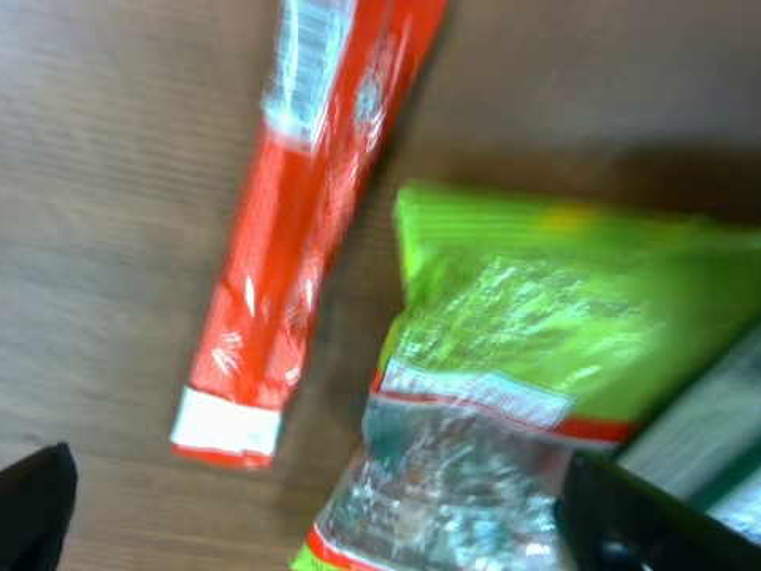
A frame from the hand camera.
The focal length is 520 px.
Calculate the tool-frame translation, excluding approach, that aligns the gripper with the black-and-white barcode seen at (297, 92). Left: 0.5 centimetres, then up: 6.2 centimetres
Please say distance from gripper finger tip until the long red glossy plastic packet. About 9.0 centimetres
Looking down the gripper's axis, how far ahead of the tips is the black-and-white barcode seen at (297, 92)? About 5.1 centimetres
